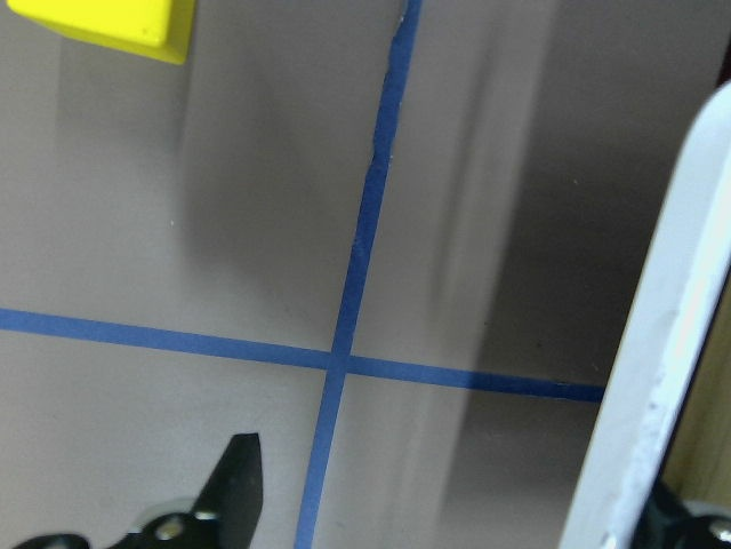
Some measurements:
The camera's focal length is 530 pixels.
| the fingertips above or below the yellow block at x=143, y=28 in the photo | below |
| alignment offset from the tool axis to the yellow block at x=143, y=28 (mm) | left by 89 / up by 113 |
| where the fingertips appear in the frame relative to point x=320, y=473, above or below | above |
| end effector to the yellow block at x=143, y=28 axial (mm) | 38 |
